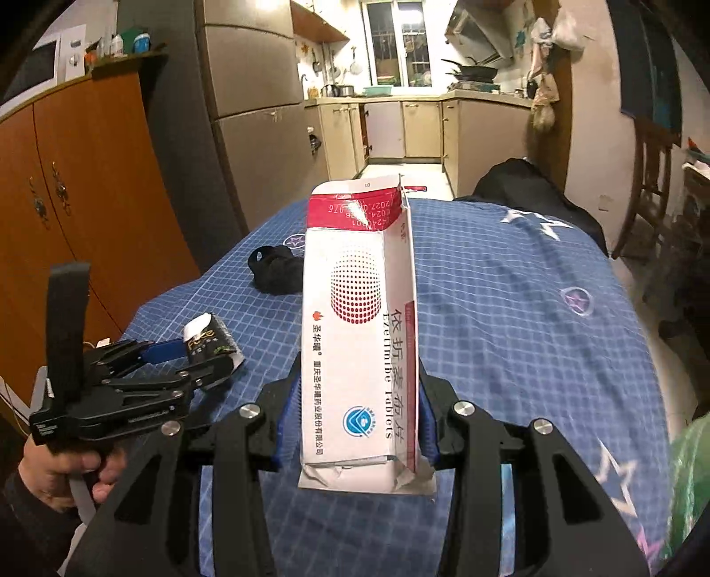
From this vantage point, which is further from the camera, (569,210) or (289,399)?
(569,210)

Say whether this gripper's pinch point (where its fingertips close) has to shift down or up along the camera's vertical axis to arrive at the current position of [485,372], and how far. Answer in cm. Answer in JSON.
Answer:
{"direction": "down", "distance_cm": 2.5}

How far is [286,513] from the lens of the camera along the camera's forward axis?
0.13 metres

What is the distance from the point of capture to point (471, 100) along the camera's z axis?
1.14m

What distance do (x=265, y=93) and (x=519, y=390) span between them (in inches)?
45.93

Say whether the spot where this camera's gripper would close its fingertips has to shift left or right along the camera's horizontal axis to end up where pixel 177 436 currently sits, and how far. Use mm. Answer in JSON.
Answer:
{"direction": "left", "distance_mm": 55}

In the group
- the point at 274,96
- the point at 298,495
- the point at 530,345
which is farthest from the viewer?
the point at 274,96

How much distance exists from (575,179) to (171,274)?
1.94 metres

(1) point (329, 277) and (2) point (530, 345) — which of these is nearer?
(1) point (329, 277)

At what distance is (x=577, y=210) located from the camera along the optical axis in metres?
0.98

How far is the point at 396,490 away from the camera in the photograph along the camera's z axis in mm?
79

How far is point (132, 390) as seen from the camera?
120mm

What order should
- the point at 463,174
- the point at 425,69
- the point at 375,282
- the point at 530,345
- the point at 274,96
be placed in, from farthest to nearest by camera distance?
1. the point at 425,69
2. the point at 463,174
3. the point at 274,96
4. the point at 530,345
5. the point at 375,282

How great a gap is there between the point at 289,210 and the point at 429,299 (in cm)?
36.5

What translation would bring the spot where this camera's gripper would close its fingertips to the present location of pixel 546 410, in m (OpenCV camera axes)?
(0.141, 0.051, 0.027)

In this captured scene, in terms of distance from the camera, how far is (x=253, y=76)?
0.71m

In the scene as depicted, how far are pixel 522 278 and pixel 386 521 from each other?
0.28 meters

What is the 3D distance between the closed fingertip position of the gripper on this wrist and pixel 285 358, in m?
0.12

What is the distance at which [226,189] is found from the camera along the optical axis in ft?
2.67

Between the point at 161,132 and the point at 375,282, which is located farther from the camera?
the point at 161,132

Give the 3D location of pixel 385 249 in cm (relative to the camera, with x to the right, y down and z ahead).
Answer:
(1.1, -1.9, 11.0)

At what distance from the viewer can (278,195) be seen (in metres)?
1.06

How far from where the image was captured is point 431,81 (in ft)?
8.48

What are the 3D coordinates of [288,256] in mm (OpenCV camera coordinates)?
(-81, -44, 307)

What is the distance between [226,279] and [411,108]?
3.03m

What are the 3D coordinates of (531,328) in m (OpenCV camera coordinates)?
(0.163, 0.032, 0.218)
